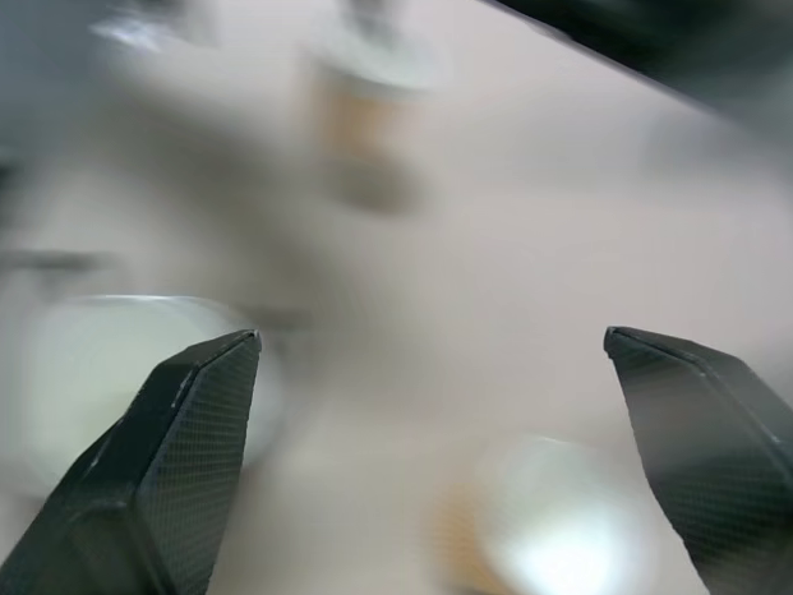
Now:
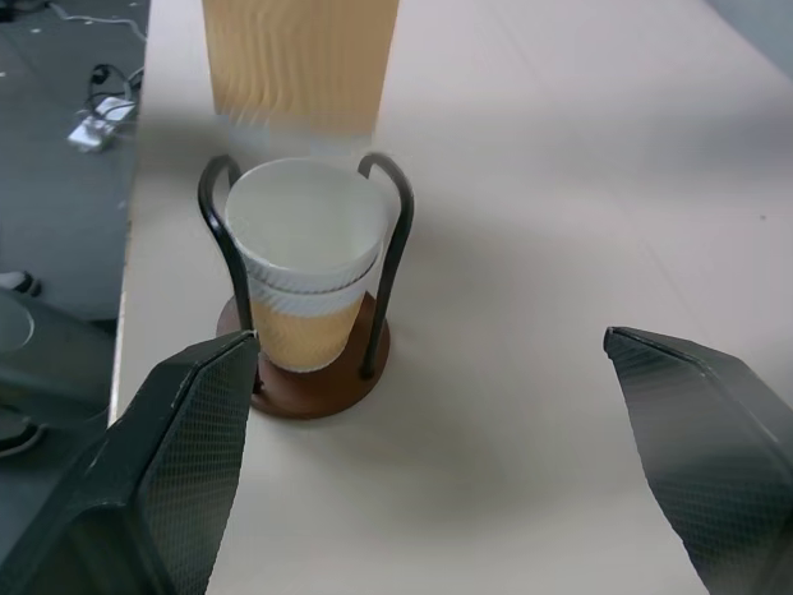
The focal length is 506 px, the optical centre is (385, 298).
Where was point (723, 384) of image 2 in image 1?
on the gripper
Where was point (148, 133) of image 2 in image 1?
[89, 113]
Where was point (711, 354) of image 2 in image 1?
on the gripper
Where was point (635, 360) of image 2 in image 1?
on the gripper
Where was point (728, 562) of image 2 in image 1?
on the gripper
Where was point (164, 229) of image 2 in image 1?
[41, 243]
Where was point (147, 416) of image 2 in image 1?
on the gripper
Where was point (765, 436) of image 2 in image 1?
on the gripper
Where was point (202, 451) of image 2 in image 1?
on the gripper
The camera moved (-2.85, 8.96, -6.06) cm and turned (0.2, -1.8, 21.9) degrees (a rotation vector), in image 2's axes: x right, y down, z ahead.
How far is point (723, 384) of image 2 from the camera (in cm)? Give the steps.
Same point in image 1: it moves with the camera, so can't triangulate
Depth by eye ≈ 7.1 cm
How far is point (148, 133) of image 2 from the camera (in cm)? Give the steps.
Same point in image 1: (89, 113)
Lens distortion: small
Without the rotation = (89, 113) rotated by (-0.2, 1.8, -21.9) degrees = (64, 237)
Parallax in y = 237 − 133 = 104 px
Pixels from centre = 237 − 298 = -61 px
Depth = (focal length × move down − pixels from centre × move ahead) ÷ parallax = (506 × 8.96 − (-61) × (-6.06)) ÷ 104 = (4533.76 − 369.66) ÷ 104 = 4164.1 ÷ 104 = 40.0 cm
